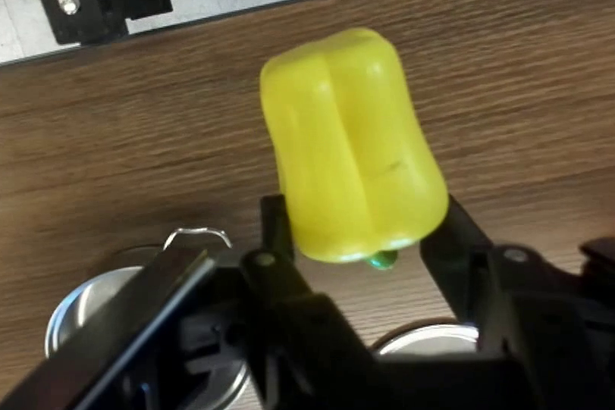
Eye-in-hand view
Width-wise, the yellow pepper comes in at 4 cm.
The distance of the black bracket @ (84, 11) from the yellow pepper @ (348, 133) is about 13 cm.
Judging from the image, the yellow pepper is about 7 cm long.
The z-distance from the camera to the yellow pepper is 15 cm.
